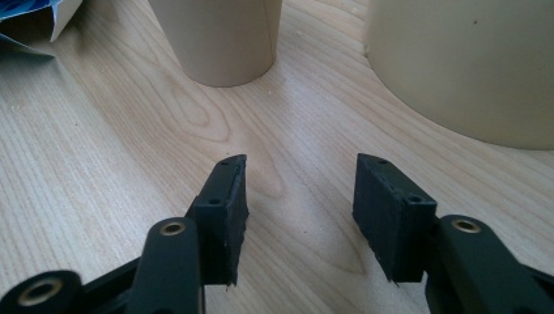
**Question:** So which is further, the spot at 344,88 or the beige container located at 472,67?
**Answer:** I'd go with the spot at 344,88.

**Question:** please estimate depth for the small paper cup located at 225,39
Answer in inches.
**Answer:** The depth is 4.7 in.

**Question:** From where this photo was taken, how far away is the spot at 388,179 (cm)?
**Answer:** It's roughly 7.5 cm from the lens.

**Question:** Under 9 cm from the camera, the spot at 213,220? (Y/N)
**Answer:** Y

